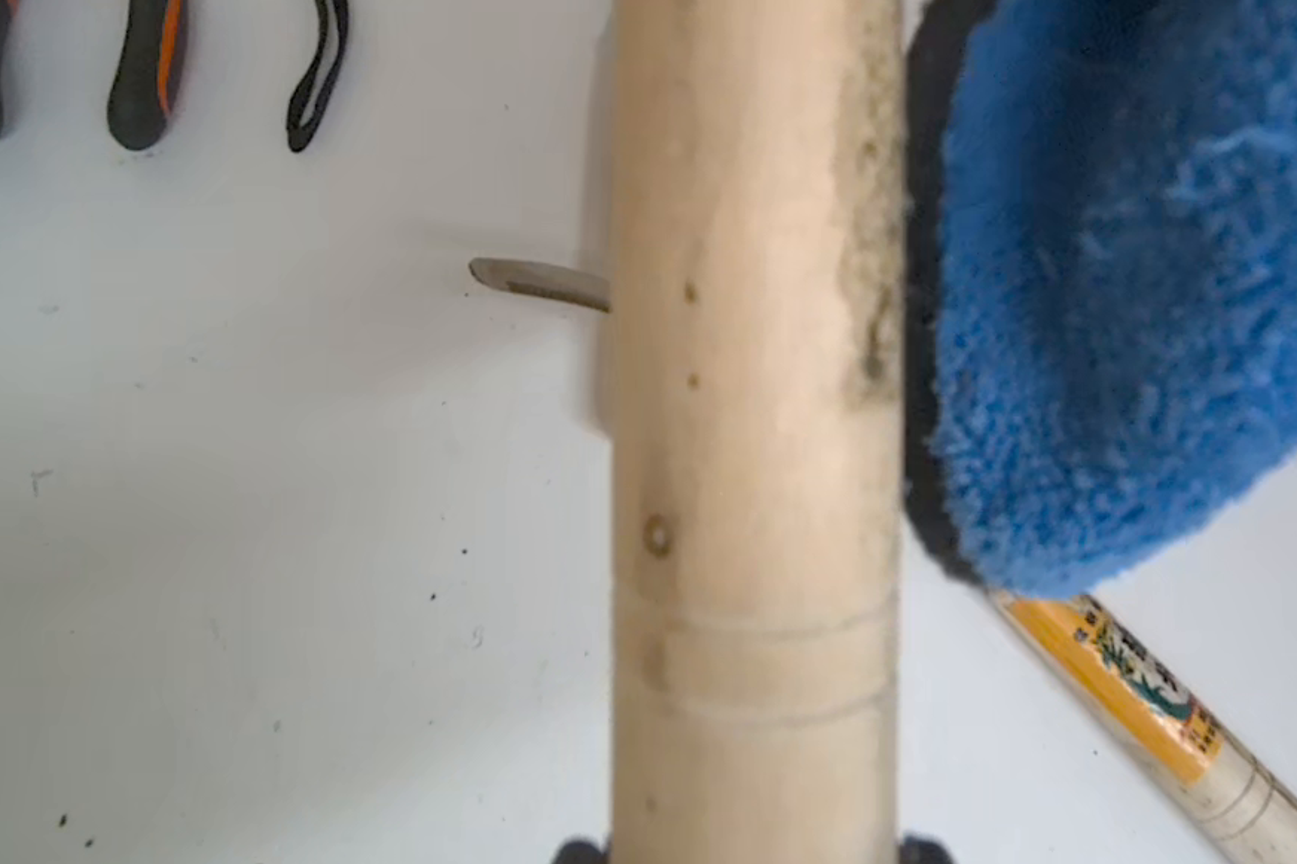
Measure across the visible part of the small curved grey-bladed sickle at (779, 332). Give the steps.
True size ≈ 2.1 cm
Opposite edges: (603, 332), (900, 333)
Size in pixels = √((900 - 603)² + (333 - 332)²) = 297 px
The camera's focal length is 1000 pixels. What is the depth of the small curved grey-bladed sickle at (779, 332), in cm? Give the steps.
Depth = focal length × true size / size in pixels = 1000 × 2.1 / 297 = 7.1 cm
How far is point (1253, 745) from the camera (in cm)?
29.2
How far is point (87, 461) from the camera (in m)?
0.238
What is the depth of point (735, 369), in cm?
6.6
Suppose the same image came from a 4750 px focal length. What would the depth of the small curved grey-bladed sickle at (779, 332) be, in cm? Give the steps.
Depth = focal length × true size / size in pixels = 4750 × 2.1 / 297 = 33.6 cm
